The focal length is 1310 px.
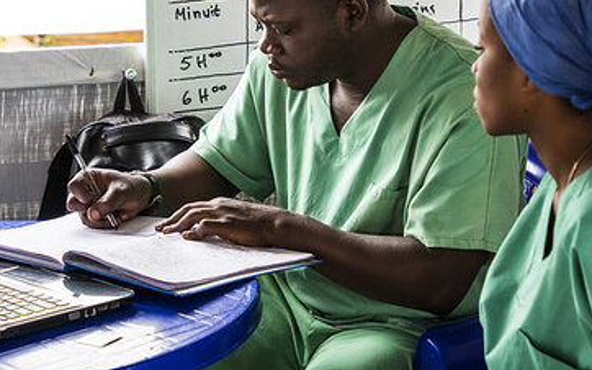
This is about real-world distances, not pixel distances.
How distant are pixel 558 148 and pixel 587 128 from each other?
5 cm

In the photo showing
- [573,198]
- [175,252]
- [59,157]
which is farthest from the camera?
[59,157]

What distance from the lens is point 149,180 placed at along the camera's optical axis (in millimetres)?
2466

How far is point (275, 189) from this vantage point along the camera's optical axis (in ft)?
9.09

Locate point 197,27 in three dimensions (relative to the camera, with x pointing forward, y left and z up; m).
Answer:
(3.17, 0.24, 0.38)

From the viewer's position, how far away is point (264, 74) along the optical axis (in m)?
2.66

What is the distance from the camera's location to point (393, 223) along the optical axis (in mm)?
2394

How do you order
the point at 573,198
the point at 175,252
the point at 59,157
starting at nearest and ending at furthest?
the point at 573,198
the point at 175,252
the point at 59,157

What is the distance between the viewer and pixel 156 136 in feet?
9.87

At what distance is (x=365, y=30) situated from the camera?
2433mm

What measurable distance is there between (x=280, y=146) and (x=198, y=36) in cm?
62

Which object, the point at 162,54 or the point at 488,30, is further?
the point at 162,54

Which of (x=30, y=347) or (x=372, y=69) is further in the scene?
(x=372, y=69)

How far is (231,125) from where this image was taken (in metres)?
2.69

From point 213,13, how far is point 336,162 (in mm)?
820

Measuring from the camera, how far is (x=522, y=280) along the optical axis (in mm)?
1757

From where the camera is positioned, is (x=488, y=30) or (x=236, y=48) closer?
(x=488, y=30)

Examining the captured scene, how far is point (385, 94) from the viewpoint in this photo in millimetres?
2422

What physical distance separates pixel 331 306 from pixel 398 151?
12.3 inches

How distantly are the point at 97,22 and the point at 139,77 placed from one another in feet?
0.57

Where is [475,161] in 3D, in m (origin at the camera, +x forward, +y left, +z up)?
(2.25, -0.31, 0.04)

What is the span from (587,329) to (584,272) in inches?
2.7

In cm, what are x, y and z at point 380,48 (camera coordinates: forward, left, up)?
(245, -16, 26)
